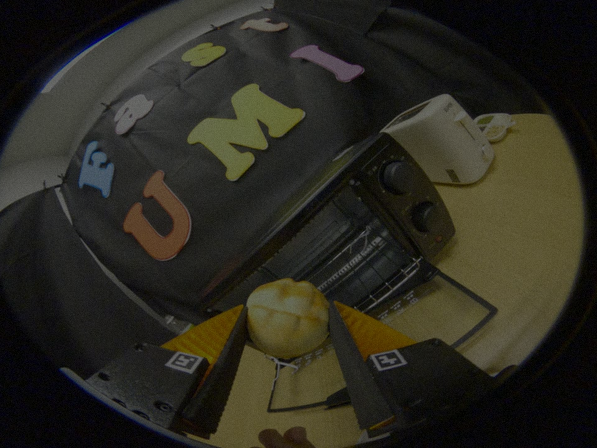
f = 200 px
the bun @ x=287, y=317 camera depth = 11 cm
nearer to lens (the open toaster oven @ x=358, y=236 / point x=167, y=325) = The open toaster oven @ x=358, y=236
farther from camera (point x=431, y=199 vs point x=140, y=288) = Point x=140, y=288
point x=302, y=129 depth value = 57 cm
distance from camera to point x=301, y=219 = 19 cm
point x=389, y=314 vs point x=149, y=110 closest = Point x=389, y=314
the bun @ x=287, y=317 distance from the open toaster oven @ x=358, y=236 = 28 cm
